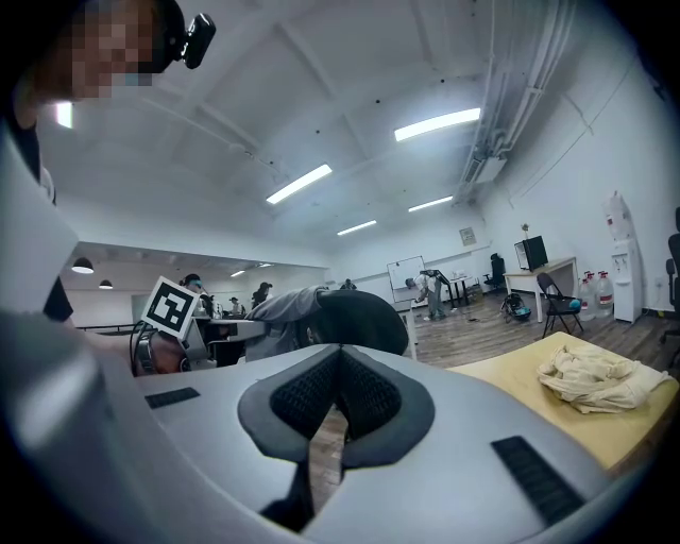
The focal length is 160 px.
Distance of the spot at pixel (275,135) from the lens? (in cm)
about 208.6 cm
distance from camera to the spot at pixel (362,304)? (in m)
about 0.278 m
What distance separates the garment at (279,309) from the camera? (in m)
about 0.282 m
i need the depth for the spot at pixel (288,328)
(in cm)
about 28.1 cm
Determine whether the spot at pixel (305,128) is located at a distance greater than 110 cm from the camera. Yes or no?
yes
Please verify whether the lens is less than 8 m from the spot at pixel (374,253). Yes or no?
yes
